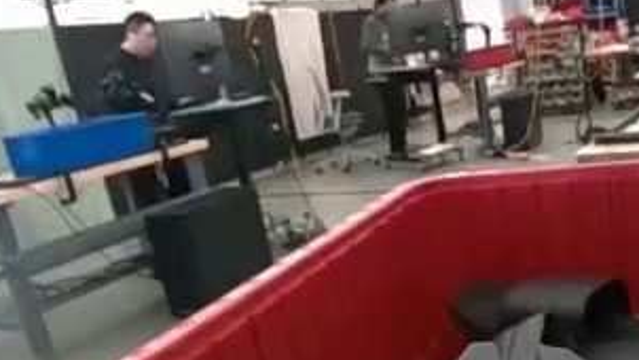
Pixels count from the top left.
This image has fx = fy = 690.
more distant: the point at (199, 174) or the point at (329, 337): The point at (199, 174)
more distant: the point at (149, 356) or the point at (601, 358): The point at (601, 358)
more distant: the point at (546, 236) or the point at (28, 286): The point at (28, 286)
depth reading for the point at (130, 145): 3901 millimeters
